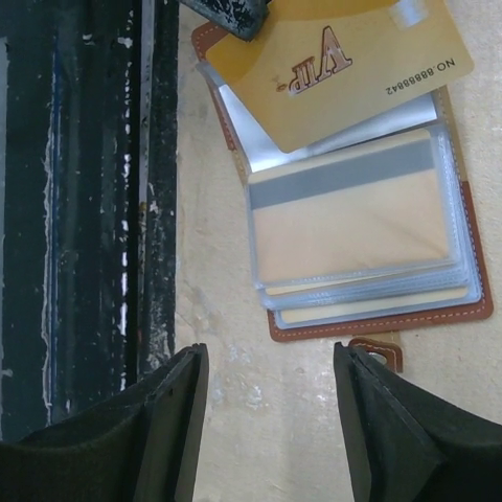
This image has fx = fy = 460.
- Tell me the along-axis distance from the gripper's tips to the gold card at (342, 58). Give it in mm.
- Around 80 millimeters to go.
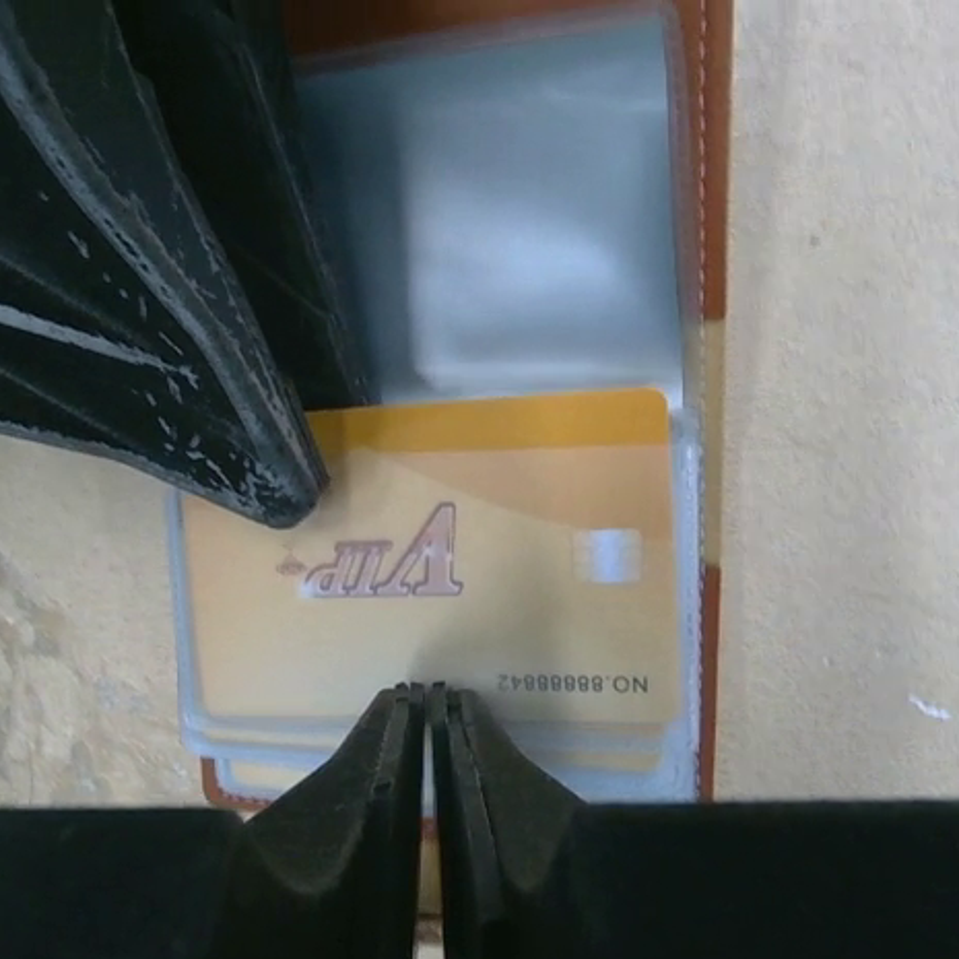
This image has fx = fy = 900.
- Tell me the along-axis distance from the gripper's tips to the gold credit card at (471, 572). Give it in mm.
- Around 15 millimeters to go.
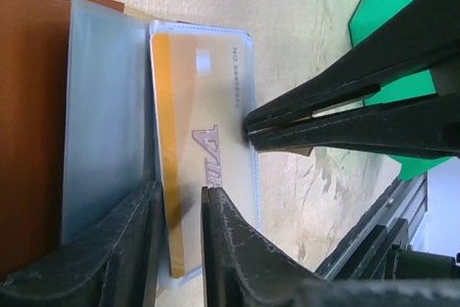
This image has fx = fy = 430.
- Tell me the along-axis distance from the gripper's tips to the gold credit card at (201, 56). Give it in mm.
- Around 40 millimeters to go.
